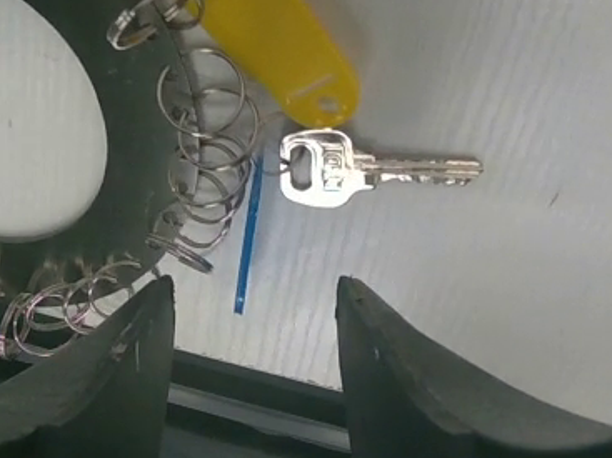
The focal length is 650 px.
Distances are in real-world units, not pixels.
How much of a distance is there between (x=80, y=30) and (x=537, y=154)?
0.397ft

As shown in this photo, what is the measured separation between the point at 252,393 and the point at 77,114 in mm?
115

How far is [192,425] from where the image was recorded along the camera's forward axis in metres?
0.241

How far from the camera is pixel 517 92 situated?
160mm

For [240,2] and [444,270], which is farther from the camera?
[444,270]

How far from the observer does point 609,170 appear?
16.8 cm

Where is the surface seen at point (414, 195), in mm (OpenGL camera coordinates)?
(29, 9, -179)

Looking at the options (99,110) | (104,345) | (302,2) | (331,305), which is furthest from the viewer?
(331,305)

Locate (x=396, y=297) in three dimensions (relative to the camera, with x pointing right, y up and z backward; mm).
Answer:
(27, -20, -198)

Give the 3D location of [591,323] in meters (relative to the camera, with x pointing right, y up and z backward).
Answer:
(0.082, -0.027, -0.194)

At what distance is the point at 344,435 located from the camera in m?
0.238

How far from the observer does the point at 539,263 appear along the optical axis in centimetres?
18.6

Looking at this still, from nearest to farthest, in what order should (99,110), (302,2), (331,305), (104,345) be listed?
(104,345), (302,2), (99,110), (331,305)

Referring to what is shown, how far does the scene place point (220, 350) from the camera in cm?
21.9

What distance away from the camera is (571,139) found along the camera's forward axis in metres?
0.165

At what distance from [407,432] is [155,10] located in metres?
0.121

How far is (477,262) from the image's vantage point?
0.616ft

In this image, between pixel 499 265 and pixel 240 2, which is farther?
pixel 499 265

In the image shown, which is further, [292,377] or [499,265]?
[292,377]

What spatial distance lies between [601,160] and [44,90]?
148mm

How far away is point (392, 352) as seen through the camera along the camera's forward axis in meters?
0.098

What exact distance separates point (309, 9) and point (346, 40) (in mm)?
13

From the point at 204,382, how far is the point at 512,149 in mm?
132
